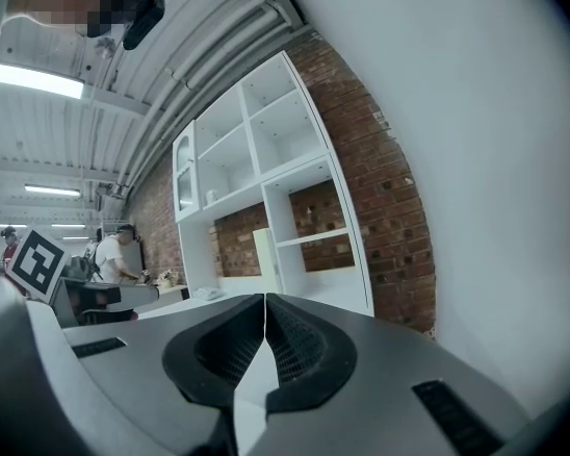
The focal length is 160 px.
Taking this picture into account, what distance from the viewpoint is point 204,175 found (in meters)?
0.81

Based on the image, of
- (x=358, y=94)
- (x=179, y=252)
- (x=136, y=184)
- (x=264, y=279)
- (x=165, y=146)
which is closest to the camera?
(x=264, y=279)

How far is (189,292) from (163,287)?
0.75m

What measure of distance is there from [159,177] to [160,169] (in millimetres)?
115

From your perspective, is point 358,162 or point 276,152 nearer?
point 358,162

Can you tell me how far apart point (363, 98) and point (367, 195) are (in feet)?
1.75

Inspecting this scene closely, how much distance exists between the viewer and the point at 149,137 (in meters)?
1.28

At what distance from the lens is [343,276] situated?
0.67 m

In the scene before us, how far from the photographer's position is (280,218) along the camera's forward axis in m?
0.64

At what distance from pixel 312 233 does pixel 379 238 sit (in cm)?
32.0

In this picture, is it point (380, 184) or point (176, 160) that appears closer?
point (380, 184)

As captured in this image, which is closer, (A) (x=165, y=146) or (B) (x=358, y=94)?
(B) (x=358, y=94)

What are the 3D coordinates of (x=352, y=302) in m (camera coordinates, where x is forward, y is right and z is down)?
(0.490, 0.226, 0.250)

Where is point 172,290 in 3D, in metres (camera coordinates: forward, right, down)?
(1.182, -1.008, 0.593)

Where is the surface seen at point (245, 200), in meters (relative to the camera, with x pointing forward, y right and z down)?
(0.776, -0.199, -0.140)

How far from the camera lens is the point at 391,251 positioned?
0.65m

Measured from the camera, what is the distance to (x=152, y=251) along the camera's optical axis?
5.799 ft

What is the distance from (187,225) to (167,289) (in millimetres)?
806

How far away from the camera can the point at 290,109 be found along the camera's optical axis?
0.59 m

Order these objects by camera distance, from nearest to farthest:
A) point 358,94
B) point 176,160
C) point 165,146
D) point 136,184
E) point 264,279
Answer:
point 264,279 → point 358,94 → point 176,160 → point 165,146 → point 136,184

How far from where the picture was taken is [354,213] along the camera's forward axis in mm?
452

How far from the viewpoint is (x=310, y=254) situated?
32.44 inches

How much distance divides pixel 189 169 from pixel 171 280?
45.14 inches
